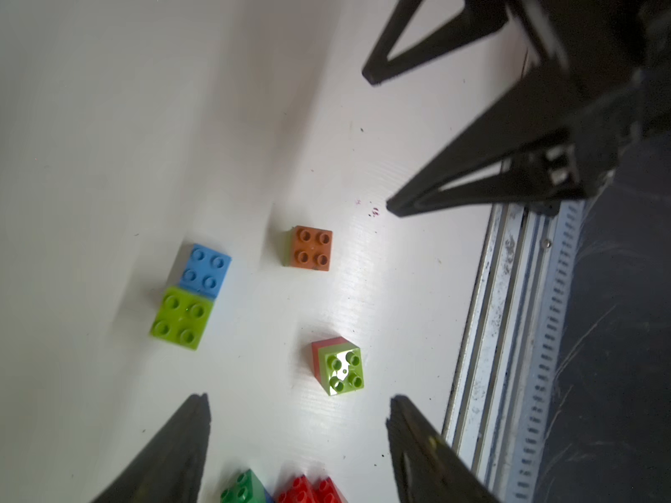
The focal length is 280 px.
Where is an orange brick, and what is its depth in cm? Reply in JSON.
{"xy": [310, 242], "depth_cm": 24.3}
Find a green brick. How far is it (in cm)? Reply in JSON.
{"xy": [181, 318], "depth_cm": 18.0}
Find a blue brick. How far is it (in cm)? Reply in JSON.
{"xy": [206, 266], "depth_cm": 22.2}
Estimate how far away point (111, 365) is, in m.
0.220
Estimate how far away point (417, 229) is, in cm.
29.3
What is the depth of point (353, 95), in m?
0.281
